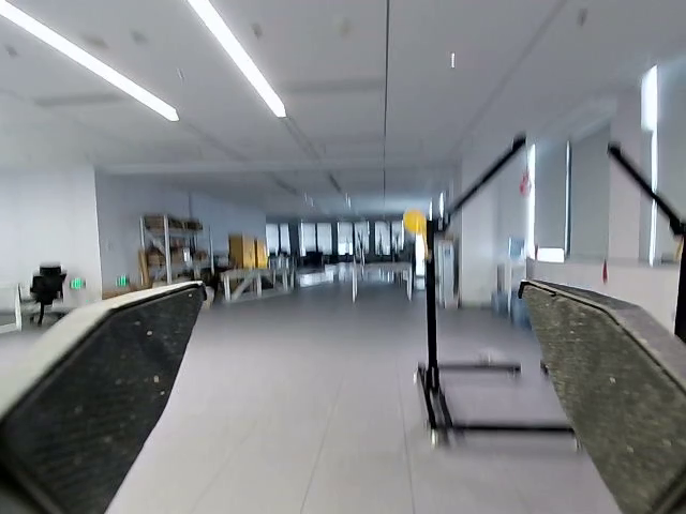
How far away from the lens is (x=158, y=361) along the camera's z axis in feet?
0.26

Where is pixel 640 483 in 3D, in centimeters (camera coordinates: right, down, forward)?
(5.7, 4.2, 6.4)

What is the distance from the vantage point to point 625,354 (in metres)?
0.06

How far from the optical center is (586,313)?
71 mm

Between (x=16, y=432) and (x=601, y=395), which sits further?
(x=601, y=395)

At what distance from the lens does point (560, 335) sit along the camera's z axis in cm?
8.3

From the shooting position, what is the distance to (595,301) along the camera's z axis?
71mm

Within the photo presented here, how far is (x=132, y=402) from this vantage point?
0.236 ft

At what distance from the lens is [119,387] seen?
0.07 m

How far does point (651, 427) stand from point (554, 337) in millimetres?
29

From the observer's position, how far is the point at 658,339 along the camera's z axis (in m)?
0.06

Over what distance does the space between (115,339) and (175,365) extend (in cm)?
2.3

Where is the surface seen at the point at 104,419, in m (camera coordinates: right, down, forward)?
(-0.050, 0.029, 0.065)

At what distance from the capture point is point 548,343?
0.300 feet

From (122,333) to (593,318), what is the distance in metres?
0.10

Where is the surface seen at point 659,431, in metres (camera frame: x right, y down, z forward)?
(0.057, 0.030, 0.060)

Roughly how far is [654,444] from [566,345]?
0.03 meters

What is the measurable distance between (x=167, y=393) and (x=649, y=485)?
0.11 metres
